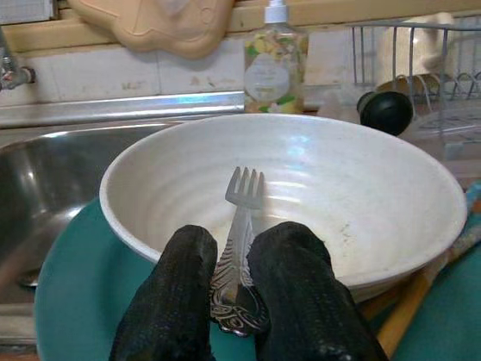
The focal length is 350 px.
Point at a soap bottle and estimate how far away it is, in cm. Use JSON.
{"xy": [277, 47], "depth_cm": 41.6}
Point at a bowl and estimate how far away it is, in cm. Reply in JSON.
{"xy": [384, 206], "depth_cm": 18.3}
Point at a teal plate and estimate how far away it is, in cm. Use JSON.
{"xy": [93, 275], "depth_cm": 18.0}
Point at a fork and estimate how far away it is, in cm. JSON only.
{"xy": [238, 309], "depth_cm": 9.1}
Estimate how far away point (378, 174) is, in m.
0.19
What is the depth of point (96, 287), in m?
0.17
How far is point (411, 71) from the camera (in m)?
0.41
